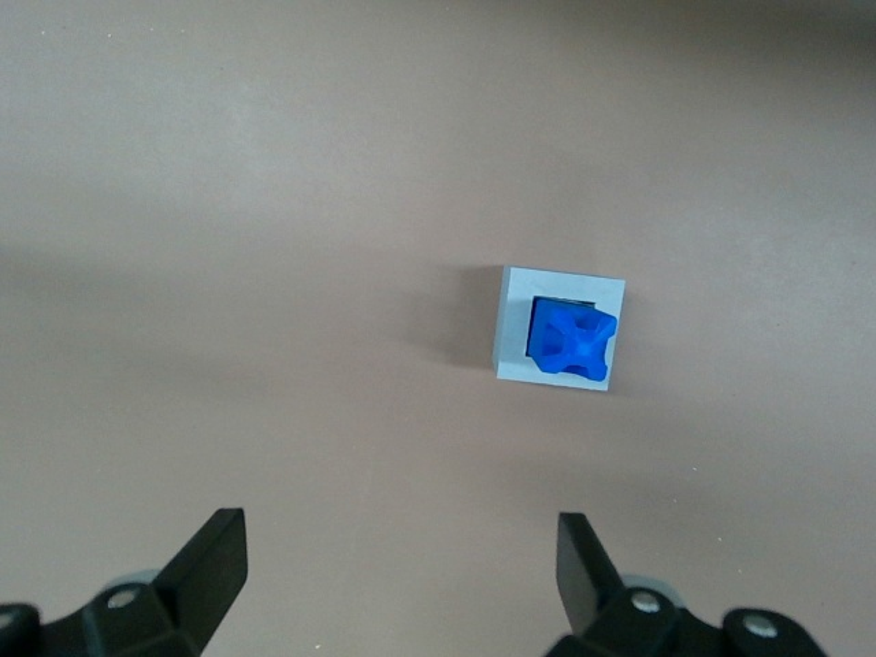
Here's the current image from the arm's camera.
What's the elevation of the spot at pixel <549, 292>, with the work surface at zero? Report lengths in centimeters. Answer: 7.9 cm
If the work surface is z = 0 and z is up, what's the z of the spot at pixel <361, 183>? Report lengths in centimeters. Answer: 0.0 cm
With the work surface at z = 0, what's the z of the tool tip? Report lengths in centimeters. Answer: 34.6 cm
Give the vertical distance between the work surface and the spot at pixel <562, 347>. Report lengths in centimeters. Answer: 14.9 cm
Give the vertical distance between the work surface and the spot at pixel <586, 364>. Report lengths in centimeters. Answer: 15.2 cm
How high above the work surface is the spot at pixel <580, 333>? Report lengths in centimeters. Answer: 15.1 cm
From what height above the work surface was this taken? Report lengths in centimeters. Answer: 49.2 cm
